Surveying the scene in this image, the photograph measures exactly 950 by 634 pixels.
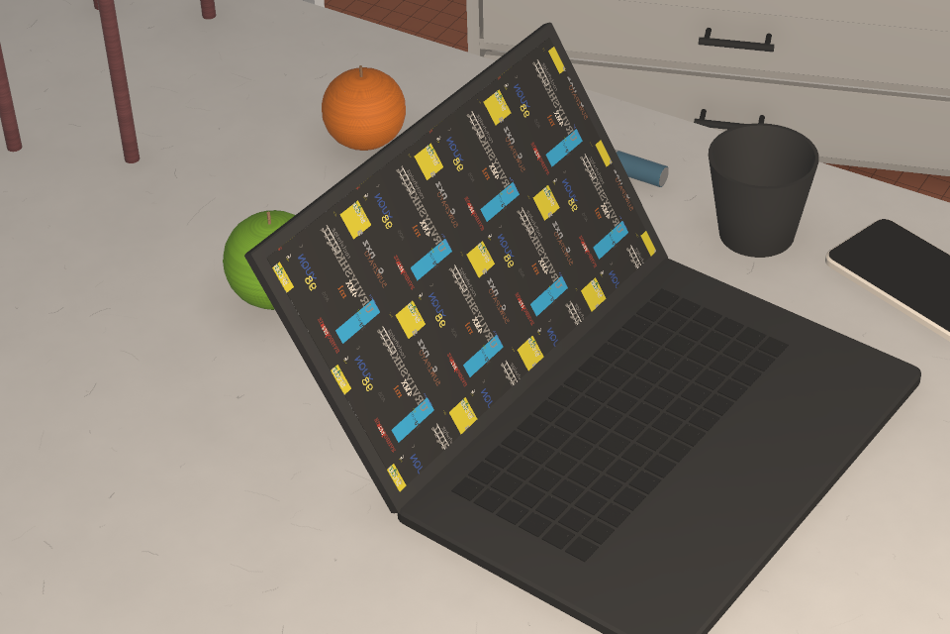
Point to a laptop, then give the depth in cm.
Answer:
(564,362), 148.1 cm

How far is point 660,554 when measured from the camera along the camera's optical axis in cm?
133.6

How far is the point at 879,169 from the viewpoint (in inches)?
115.79

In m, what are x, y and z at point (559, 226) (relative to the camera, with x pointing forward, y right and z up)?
(1.495, 0.063, 0.067)

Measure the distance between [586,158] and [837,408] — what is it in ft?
0.877

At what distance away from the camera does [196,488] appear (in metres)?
1.409

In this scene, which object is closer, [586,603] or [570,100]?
[586,603]

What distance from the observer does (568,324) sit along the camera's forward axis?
1492 millimetres

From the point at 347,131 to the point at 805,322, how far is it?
41.7cm

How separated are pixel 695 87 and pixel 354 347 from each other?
64.37 inches

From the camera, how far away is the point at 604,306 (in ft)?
4.985

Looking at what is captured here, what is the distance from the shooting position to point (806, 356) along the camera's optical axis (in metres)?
1.479

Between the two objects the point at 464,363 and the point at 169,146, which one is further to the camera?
the point at 169,146

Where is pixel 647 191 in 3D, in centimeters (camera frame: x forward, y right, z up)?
(165.3, 14.1, 10.2)

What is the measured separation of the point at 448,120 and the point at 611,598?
1.184 ft

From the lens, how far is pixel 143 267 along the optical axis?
159.4cm

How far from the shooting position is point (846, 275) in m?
1.561

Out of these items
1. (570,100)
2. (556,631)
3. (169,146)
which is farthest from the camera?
(169,146)
